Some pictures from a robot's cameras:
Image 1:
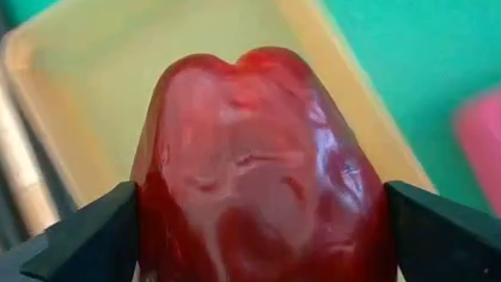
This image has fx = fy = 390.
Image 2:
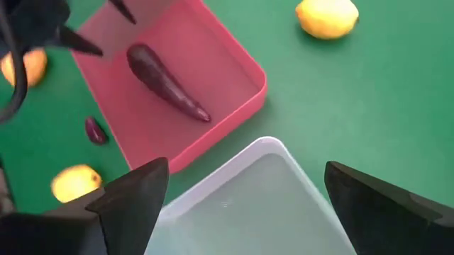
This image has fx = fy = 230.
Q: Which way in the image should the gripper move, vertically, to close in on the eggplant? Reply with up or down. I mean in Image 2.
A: up
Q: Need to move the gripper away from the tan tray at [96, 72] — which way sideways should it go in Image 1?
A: right
